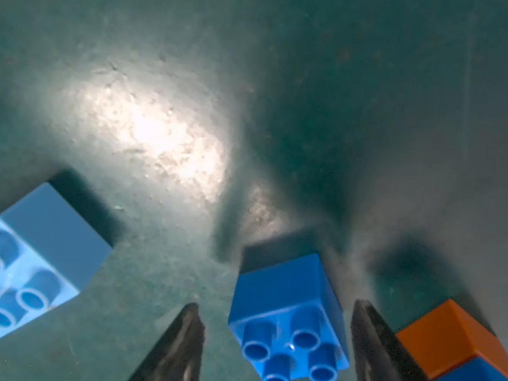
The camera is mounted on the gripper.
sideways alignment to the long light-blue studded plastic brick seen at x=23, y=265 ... left by 7.8 centimetres
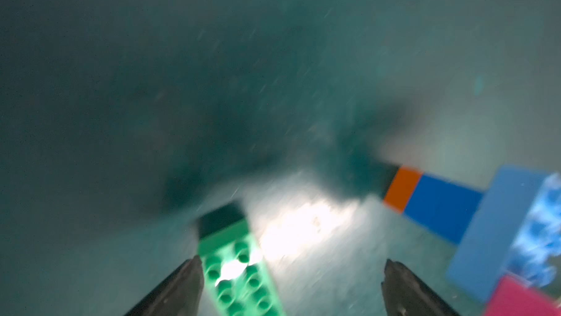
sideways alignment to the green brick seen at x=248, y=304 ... left by 2.7 centimetres
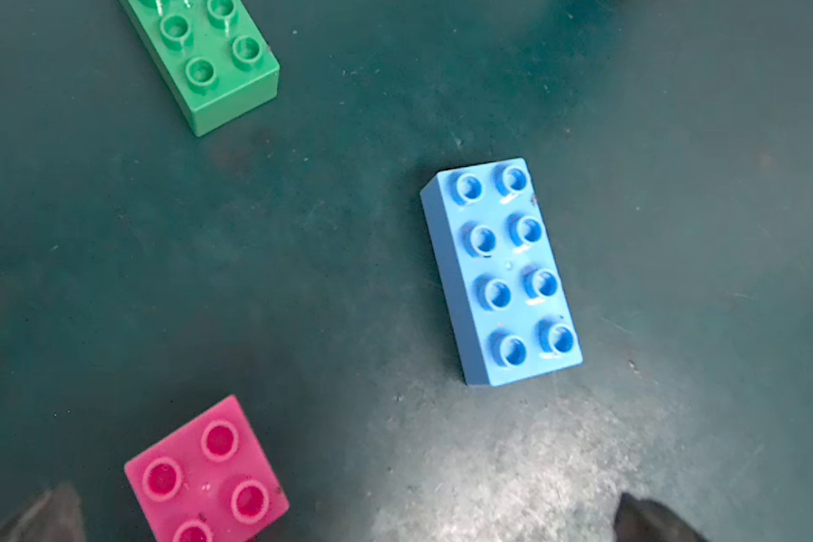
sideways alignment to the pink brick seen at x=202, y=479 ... left by 3.8 centimetres
